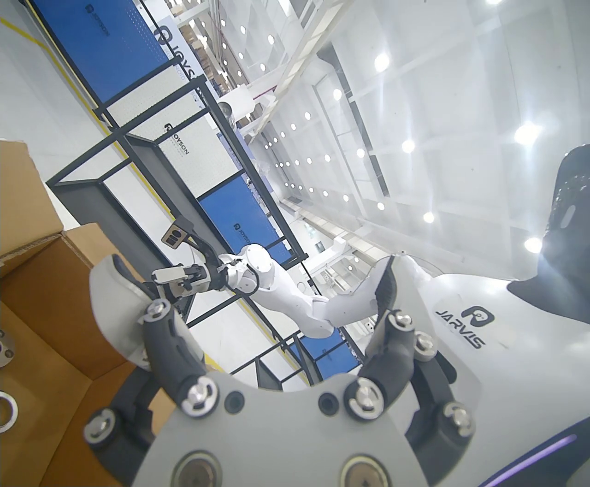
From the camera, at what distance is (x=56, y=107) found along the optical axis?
5.681 feet

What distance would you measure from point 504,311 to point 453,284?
88 mm

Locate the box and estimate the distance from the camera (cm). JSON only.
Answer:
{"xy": [55, 287], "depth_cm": 30.5}

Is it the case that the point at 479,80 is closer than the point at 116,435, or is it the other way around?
the point at 116,435

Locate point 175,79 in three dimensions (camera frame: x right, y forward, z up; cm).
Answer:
(-124.1, 247.3, 196.6)

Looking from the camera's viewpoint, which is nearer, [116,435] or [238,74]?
[116,435]

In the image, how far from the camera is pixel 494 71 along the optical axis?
107.04 inches

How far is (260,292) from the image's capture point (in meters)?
0.509

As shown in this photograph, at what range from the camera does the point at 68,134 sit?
1.725 m

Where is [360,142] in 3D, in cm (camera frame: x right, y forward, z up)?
(177.2, 489.0, 235.7)

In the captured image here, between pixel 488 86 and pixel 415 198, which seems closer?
pixel 488 86

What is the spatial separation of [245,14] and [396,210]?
5.436m

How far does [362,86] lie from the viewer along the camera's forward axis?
409.6 cm

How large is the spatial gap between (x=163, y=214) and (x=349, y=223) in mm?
5291

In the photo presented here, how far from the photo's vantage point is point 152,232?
227.7 cm

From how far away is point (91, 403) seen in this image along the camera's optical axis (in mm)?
306

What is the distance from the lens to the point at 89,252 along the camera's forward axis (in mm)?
320

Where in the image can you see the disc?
(5, 351)

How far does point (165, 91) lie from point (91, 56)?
85.8 cm
